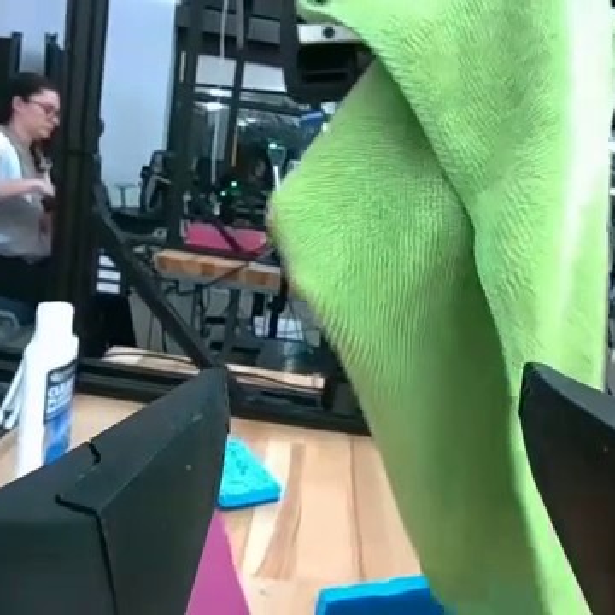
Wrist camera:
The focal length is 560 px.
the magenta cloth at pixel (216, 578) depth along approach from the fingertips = 0.232 meters
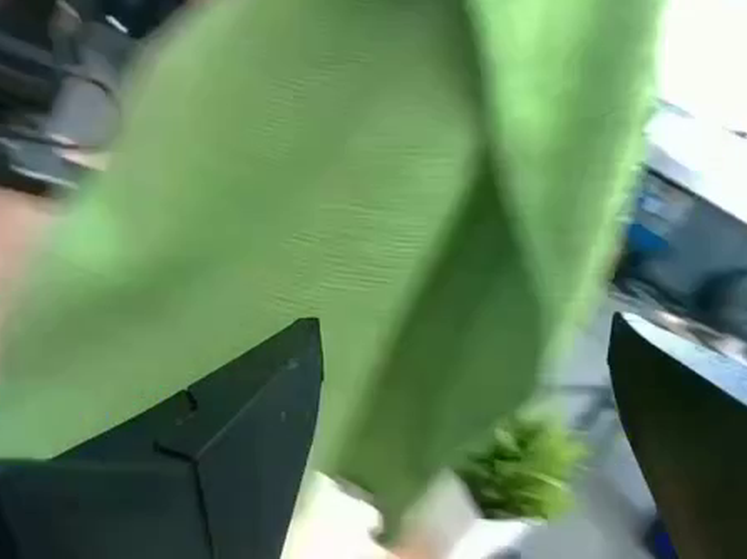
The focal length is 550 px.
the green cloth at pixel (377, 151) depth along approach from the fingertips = 0.043 meters
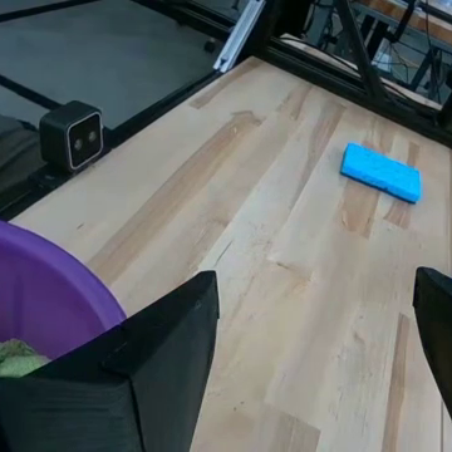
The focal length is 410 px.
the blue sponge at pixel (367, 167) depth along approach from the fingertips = 0.411 meters
